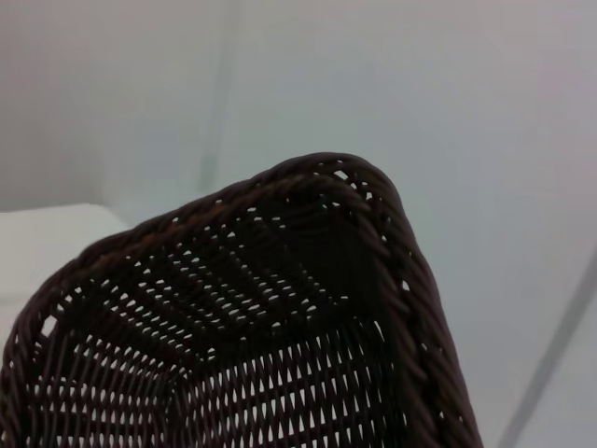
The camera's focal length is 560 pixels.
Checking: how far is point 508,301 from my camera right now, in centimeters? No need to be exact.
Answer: 45 centimeters
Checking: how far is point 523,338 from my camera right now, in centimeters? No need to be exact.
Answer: 45 centimeters
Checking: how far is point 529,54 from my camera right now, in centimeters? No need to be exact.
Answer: 39 centimeters
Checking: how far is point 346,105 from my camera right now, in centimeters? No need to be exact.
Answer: 47 centimeters
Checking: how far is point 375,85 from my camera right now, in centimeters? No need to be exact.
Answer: 45 centimeters
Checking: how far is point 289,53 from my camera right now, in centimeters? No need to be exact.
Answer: 48 centimeters
